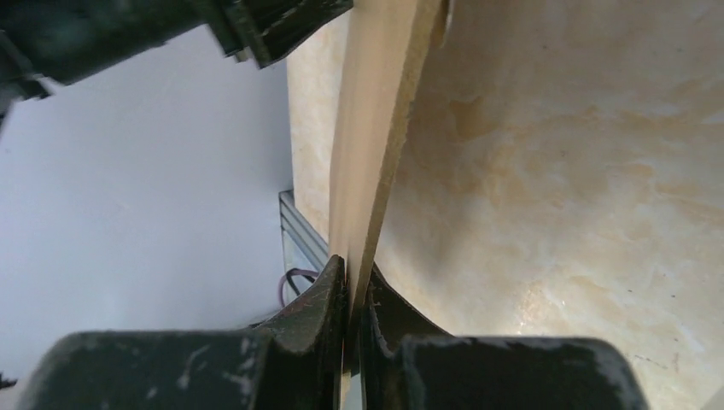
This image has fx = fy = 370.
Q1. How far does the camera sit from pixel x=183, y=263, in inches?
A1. 24.1 in

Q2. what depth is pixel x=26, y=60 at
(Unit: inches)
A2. 8.0 in

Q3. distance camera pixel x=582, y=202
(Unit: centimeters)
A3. 19.6 cm

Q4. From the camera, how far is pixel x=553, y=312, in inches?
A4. 9.0 in

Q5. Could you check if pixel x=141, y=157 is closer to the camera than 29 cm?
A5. no

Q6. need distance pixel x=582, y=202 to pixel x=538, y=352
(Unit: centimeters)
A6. 19.3 cm

